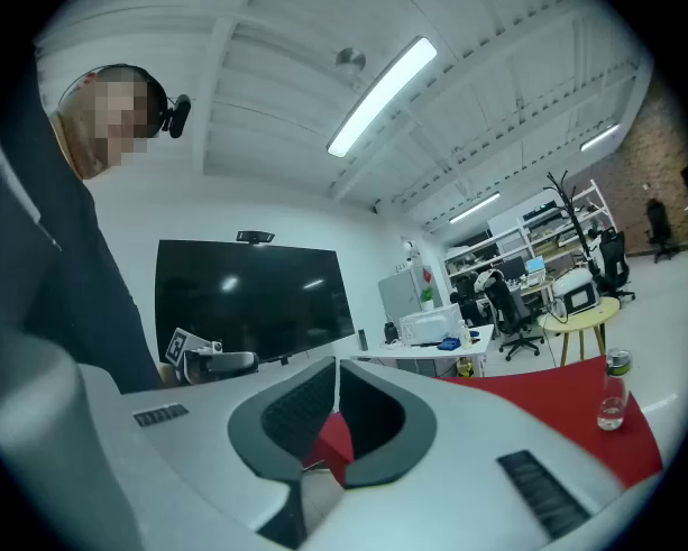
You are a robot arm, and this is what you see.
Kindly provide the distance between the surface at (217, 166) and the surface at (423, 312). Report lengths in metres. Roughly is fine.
~2.6 m.
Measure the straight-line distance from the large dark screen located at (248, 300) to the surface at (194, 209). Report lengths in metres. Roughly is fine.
~1.1 m.
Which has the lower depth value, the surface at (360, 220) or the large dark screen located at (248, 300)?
The large dark screen located at (248, 300).
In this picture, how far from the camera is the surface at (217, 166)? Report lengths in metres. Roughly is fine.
~1.4 m.
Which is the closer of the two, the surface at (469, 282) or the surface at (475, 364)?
The surface at (475, 364).
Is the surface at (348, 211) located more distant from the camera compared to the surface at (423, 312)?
Yes.
